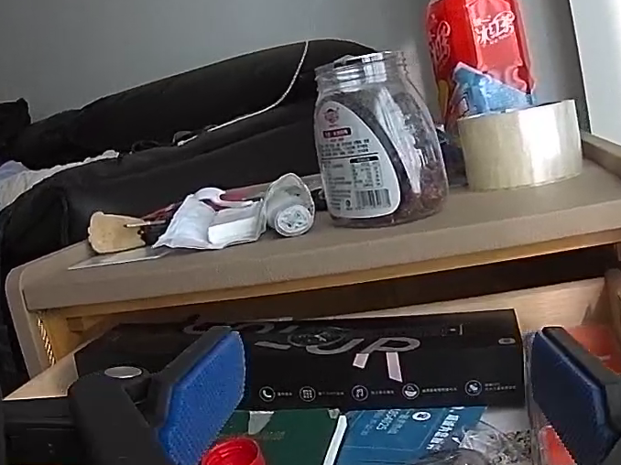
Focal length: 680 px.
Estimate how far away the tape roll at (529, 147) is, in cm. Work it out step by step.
Physical size ≈ 8.7 cm
Edges: (463, 157), (580, 138)
Size in pixels = √((580 − 463)² + (157 − 138)²) = 119 px
Depth = focal length × physical size ÷ size in pixels = 680 × 8.7 ÷ 119 = 49.7 cm
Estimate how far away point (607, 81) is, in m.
1.094
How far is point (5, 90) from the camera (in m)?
3.080
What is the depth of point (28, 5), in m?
2.837
